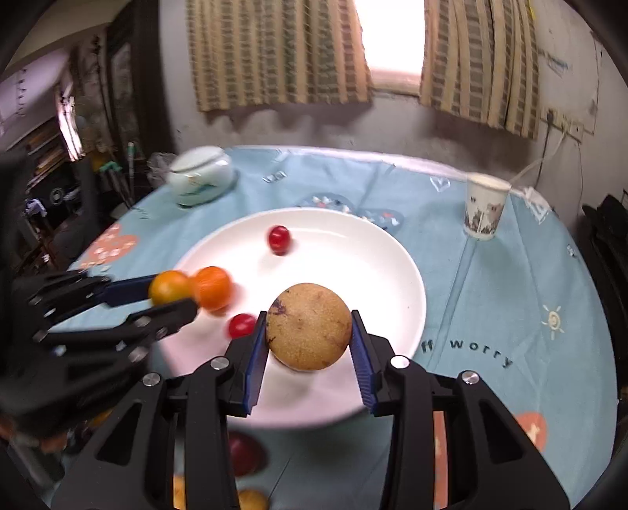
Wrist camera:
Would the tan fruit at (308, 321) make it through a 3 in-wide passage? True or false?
true
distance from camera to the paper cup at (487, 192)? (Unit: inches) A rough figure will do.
about 10 in
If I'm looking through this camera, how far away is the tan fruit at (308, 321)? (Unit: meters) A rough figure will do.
about 0.10 m
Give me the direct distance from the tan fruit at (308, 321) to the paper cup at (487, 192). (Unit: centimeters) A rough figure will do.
about 30 cm
